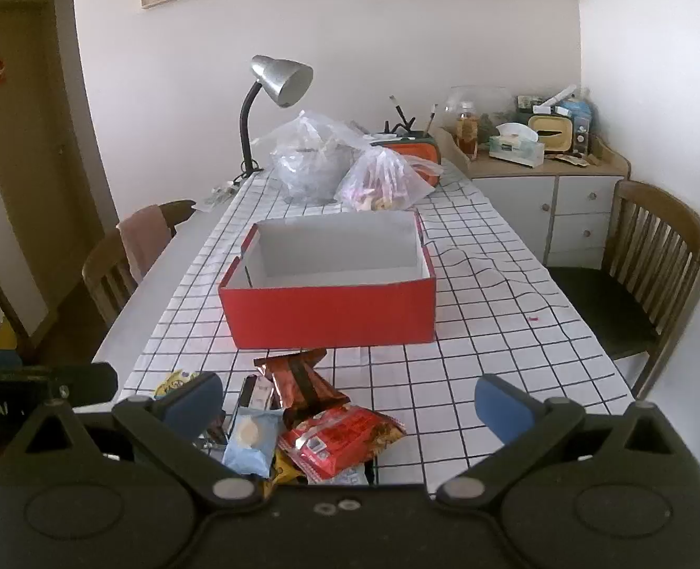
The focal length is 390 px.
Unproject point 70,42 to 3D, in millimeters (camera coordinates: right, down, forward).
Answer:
(-1972, -1703, 1810)

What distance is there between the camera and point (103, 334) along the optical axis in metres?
1.923

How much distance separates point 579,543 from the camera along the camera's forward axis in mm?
39

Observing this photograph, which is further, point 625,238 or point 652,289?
point 625,238

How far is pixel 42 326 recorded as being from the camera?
1.861 meters

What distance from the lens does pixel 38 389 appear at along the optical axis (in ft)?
0.333

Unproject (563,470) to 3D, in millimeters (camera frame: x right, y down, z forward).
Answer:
(37, 33, 55)

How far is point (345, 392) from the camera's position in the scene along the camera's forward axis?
0.465 m

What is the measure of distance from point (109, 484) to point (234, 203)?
3.416 ft

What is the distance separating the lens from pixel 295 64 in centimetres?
91.2

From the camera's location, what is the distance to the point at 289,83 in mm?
920

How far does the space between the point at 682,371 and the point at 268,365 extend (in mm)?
1198

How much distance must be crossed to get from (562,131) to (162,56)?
1.396m

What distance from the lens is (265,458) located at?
355 millimetres

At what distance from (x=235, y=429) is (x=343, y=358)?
18.3 cm

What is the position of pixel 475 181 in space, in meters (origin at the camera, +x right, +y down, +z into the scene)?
(0.353, -0.290, 1.039)

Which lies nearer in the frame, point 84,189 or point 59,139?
point 59,139

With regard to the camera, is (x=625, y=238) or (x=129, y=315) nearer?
(x=129, y=315)

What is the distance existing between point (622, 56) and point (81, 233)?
3.330 m

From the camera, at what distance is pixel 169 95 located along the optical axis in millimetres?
1155

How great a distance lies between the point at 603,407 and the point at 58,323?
271.6cm

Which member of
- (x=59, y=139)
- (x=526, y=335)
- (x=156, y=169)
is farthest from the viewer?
(x=59, y=139)

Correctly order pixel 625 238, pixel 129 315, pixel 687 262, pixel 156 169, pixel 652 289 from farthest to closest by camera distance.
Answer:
pixel 156 169, pixel 625 238, pixel 652 289, pixel 687 262, pixel 129 315
